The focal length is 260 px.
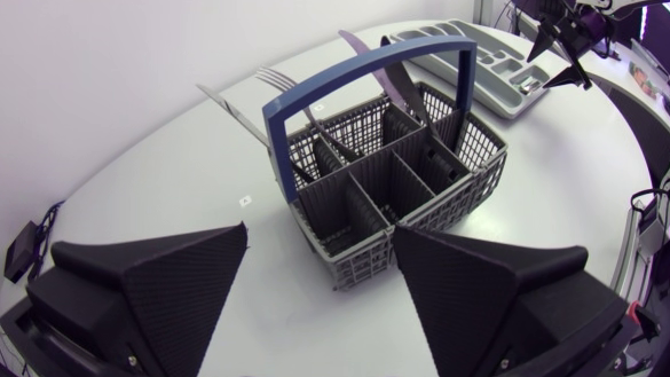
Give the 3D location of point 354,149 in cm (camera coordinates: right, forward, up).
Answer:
(2.5, 33.1, 5.0)

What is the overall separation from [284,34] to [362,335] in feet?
2.308

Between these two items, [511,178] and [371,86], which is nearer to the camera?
[511,178]

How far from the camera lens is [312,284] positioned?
0.295 metres

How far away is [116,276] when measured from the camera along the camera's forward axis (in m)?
0.038

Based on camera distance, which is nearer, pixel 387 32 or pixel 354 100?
pixel 354 100

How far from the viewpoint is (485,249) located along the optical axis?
0.197 ft

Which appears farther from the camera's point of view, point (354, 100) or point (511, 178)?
point (354, 100)

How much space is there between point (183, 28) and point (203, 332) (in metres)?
0.639

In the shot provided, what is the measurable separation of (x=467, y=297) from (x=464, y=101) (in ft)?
0.838

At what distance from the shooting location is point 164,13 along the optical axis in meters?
0.388

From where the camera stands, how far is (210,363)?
0.780 ft

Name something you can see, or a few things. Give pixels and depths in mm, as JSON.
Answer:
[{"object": "basket", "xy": [393, 183], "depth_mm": 285}]

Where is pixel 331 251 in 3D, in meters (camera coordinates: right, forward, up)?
(-0.004, 0.306, -0.076)

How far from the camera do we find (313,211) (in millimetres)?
257

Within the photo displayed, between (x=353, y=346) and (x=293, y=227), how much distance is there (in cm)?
17.4

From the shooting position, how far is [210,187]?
405 mm

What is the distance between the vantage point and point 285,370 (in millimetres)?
234
